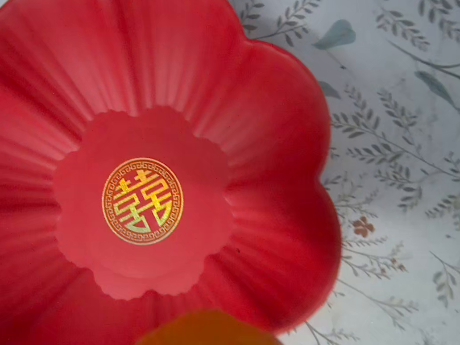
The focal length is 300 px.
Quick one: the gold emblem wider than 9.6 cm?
no
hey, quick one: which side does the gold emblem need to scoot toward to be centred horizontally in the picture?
right
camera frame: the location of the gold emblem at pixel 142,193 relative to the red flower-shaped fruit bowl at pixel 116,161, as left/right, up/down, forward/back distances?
right by 2.0 cm, down by 2.2 cm, back by 0.1 cm
